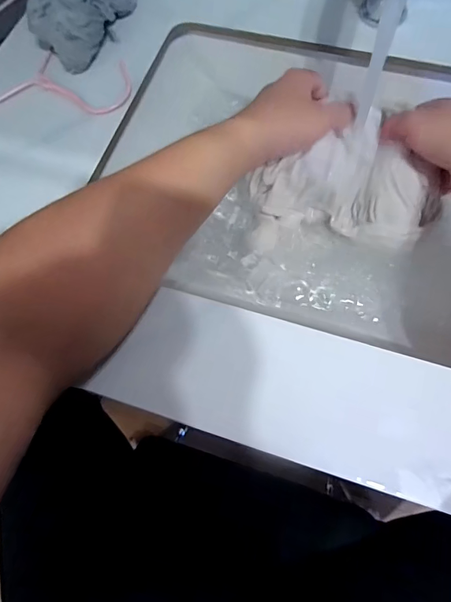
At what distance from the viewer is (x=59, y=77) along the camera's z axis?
1.288 feet

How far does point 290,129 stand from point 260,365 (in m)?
0.203

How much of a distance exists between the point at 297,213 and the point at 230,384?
0.698ft

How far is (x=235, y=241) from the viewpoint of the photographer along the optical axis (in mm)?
426

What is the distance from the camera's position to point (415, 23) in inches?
15.05

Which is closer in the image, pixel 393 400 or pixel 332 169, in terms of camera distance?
pixel 393 400

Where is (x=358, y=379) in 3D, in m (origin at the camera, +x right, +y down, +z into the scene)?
(0.097, 0.056, 0.280)

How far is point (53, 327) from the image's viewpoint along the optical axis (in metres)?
0.242

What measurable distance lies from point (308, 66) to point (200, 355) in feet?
1.158

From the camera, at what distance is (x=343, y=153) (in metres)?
0.359

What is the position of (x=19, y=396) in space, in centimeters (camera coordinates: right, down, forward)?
(-11.7, 5.4, 23.0)

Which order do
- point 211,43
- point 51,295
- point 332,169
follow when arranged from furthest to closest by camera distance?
1. point 211,43
2. point 332,169
3. point 51,295

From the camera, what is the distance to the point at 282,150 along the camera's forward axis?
1.083 ft

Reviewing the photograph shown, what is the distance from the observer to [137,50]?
1.303 ft

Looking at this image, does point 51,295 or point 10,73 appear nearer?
point 51,295

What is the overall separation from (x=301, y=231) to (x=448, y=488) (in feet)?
0.849

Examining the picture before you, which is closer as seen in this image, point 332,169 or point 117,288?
point 117,288

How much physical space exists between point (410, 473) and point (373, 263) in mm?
198

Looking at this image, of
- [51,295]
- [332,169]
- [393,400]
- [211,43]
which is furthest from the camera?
[211,43]

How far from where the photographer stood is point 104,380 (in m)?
0.292

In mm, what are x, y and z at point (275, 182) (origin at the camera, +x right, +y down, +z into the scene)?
(52, -124, 388)

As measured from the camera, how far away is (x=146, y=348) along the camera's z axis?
29.7 centimetres

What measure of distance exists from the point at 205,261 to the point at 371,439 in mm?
238
